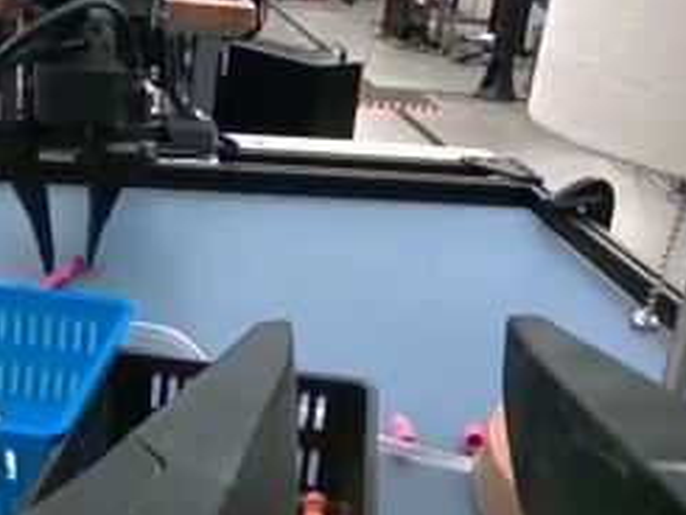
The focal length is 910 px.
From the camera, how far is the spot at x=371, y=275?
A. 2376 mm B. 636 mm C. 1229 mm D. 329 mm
B

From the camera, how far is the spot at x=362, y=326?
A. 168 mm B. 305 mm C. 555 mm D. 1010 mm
C

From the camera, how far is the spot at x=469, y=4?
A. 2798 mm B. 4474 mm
B

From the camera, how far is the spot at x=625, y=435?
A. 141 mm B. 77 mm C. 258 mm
B

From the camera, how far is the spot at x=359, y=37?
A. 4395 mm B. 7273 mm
A

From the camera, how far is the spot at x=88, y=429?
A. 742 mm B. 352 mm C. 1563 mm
B

